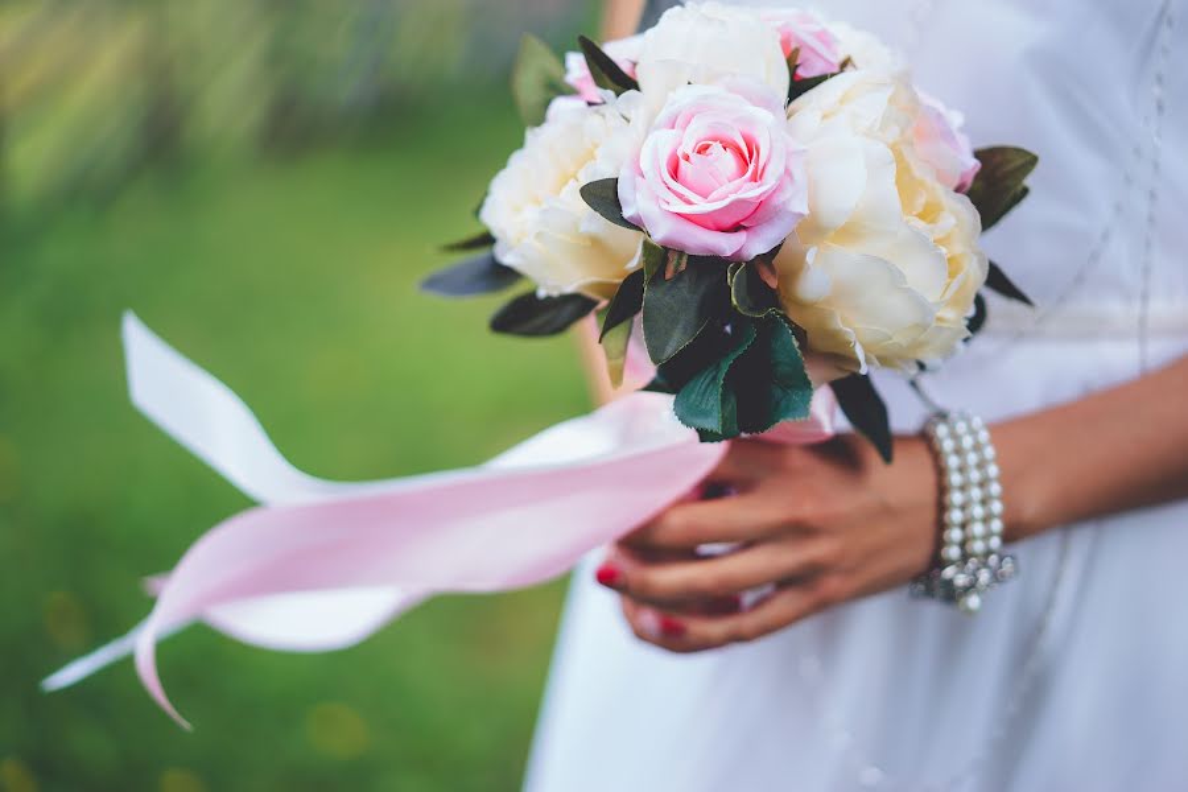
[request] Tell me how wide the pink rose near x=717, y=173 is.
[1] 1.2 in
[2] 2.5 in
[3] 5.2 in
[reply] [2]
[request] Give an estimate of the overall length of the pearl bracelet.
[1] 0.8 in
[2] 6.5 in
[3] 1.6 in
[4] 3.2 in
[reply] [4]
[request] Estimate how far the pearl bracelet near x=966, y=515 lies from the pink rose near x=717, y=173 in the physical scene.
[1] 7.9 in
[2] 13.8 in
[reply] [1]
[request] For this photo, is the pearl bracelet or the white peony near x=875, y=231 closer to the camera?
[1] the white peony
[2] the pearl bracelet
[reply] [1]
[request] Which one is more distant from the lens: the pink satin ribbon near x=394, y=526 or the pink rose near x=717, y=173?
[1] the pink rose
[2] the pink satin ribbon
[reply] [2]
